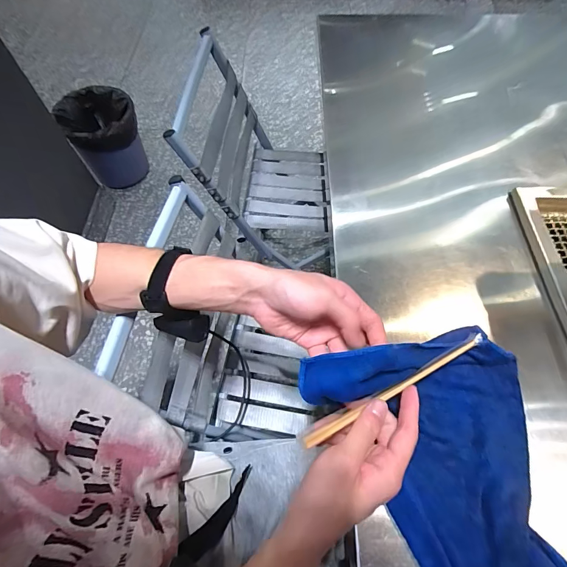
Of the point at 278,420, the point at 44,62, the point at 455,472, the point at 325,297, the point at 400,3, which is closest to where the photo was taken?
the point at 325,297

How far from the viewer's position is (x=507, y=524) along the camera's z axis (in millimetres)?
330

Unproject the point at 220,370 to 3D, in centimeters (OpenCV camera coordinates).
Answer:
(-12.0, 16.6, 66.2)

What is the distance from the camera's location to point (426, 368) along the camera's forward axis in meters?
0.368

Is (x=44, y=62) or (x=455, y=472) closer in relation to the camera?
(x=455, y=472)

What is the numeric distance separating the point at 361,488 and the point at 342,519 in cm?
2.9

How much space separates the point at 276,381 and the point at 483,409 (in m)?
0.373

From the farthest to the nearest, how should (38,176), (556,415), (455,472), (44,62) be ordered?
1. (44,62)
2. (38,176)
3. (556,415)
4. (455,472)

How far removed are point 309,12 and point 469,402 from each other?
221.4 cm

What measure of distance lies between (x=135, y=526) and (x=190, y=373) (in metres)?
0.211

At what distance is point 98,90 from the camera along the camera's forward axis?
120.7cm

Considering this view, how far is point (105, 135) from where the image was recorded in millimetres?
1122

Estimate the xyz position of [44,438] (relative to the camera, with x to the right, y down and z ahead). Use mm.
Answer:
(-200, 129, 291)

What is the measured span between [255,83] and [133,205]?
2.834 feet

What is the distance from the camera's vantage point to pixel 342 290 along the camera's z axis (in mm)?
347

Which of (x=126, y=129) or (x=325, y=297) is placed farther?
(x=126, y=129)

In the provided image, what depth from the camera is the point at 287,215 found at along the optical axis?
866 mm

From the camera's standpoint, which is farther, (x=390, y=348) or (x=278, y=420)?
(x=278, y=420)

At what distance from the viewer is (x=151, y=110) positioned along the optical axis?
158.1 cm

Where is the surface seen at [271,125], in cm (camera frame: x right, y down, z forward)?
(-5.5, -70.0, 154.1)

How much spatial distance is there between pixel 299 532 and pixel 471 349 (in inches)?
10.85

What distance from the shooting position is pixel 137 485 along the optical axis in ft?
1.256

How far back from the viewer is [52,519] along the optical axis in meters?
0.290
